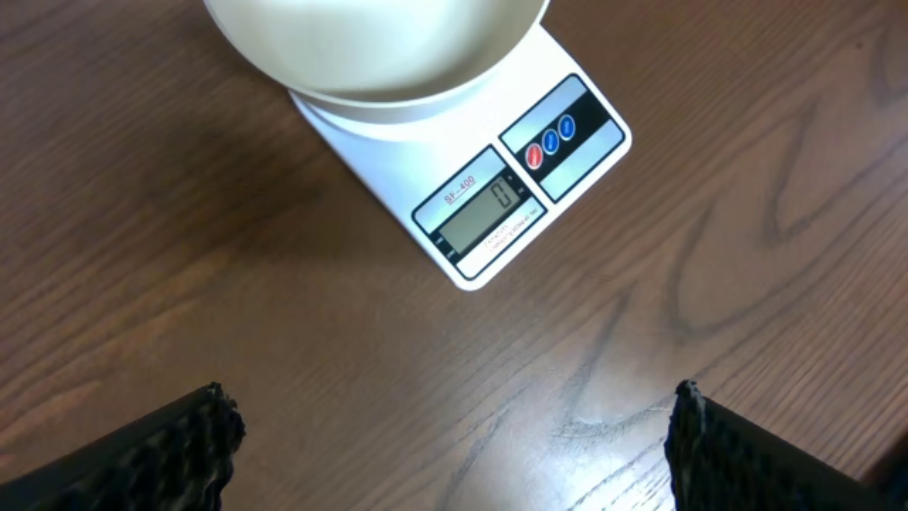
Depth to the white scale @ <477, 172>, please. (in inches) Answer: 11.3 inches
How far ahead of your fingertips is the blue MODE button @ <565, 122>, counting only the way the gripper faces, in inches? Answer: 9.1 inches
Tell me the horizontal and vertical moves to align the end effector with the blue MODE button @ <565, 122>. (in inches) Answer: right 2.7 inches / up 0.7 inches
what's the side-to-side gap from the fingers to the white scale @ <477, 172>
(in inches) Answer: right 0.5 inches
